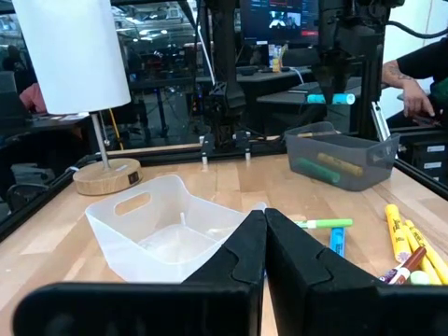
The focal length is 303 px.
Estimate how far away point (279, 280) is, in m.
0.082
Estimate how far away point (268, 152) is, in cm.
77.6
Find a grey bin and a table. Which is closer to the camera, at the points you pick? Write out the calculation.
Grey bin: pixel (340, 159), depth ≈ 54.4 cm
Table: pixel (441, 224), depth ≈ 43.2 cm
Compare the depths: 43.2 < 54.4
Closer to the camera: table
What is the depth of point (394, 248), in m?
0.379
